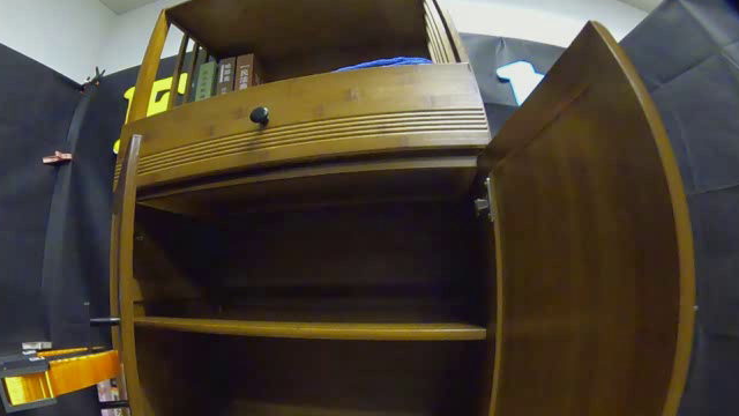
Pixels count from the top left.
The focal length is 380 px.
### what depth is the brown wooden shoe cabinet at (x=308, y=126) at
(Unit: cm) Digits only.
45.9

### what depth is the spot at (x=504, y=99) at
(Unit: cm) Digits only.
106.3

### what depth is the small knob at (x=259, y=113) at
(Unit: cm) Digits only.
45.6

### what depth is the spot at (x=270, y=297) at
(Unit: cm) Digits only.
74.6

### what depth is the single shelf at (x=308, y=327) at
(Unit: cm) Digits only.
40.8

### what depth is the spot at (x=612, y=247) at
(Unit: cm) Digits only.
17.6

